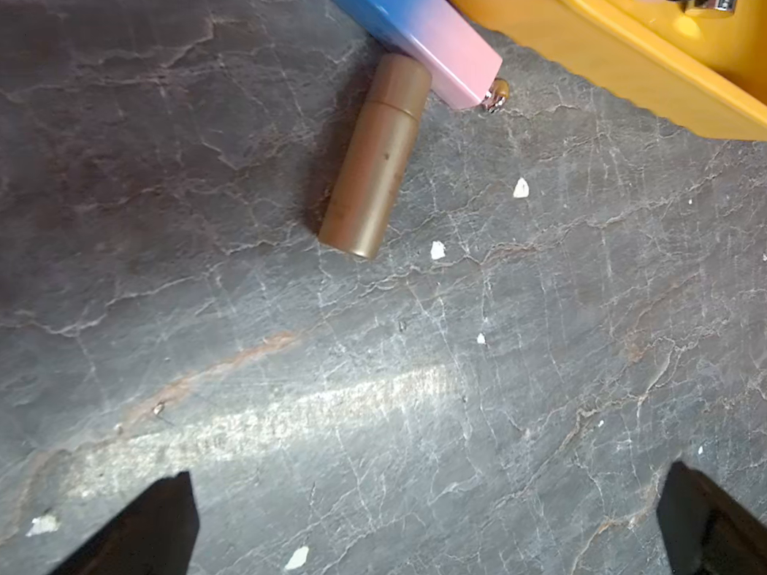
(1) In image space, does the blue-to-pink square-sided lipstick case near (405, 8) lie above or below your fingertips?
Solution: above
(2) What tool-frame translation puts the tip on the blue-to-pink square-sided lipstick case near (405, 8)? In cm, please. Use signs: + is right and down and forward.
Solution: (-1, -7, 11)
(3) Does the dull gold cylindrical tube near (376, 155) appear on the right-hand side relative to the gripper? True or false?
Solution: false
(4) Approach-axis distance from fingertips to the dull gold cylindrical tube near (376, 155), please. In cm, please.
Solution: 9
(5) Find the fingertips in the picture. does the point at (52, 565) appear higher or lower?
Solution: lower
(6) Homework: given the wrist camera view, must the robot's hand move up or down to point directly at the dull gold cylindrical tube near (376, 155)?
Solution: up
